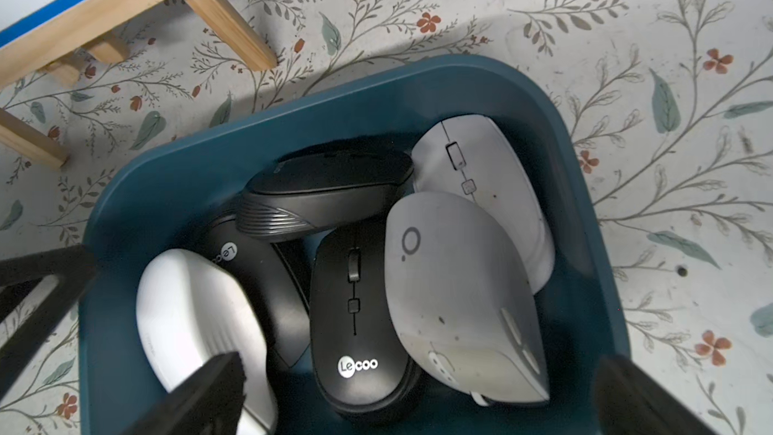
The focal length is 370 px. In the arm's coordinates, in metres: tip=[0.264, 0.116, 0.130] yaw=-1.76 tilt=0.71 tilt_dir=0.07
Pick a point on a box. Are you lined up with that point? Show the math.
Box: at (150, 192)
Where the gripper would land if lowered straight down: (453, 335)
Offset right in the image ≈ -0.171 m
Offset up in the image ≈ 0.056 m
Image right, in the arm's axes = (cos(yaw), sin(yaw)) = (cos(-1.76), sin(-1.76)) = (-0.188, -0.982)
Image up, in the arm's axes = (-sin(yaw), cos(yaw)) = (0.982, -0.188)
Move = offset right × image right + offset up × image up = -0.171 × (-0.188, -0.982) + 0.056 × (0.982, -0.188) = (0.087, 0.157) m
Target = tip + move = (0.264, 0.116) + (0.087, 0.157) = (0.351, 0.273) m
Distance to move = √(0.087² + 0.157²) = 0.179 m
Lined up (within 0.02 m)? 0.179 ≥ 0.02, so no
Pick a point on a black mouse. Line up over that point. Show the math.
Black mouse: at (357, 314)
Where the gripper would land if lowered straight down: (453, 335)
Offset right in the image ≈ -0.051 m
Offset up in the image ≈ 0.000 m
Image right, in the arm's axes = (cos(yaw), sin(yaw)) = (cos(-1.76), sin(-1.76)) = (-0.188, -0.982)
Image up, in the arm's axes = (-sin(yaw), cos(yaw)) = (0.982, -0.188)
Move = offset right × image right + offset up × image up = -0.051 × (-0.188, -0.982) + 0.000 × (0.982, -0.188) = (0.010, 0.050) m
Target = tip + move = (0.264, 0.116) + (0.010, 0.050) = (0.274, 0.166) m
Distance to move = √(0.010² + 0.050²) = 0.051 m
Lined up to begin with (within 0.02 m)? 0.051 ≥ 0.02, so no
